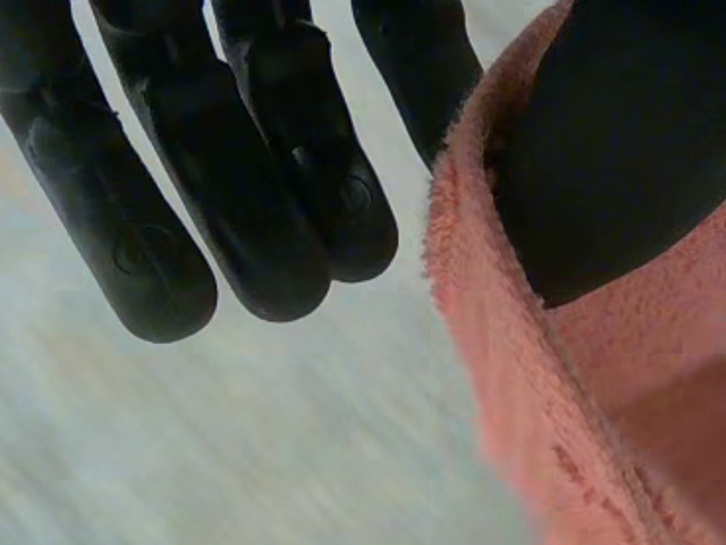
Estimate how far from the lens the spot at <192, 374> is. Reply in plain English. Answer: The camera is 57.6 cm from the spot at <192, 374>.
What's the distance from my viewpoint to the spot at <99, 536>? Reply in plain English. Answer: Roughly 55.4 cm.
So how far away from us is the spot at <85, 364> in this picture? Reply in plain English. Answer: It's about 57.4 cm away.
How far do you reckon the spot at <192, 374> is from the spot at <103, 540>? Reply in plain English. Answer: That's roughly 13.7 cm.
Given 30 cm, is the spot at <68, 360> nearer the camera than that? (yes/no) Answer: No
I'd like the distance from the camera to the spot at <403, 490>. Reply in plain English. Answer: Maybe 56.8 cm.
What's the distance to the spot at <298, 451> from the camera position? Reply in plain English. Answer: Its depth is about 57.0 cm.
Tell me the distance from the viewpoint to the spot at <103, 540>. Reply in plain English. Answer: It's 55.3 cm away.
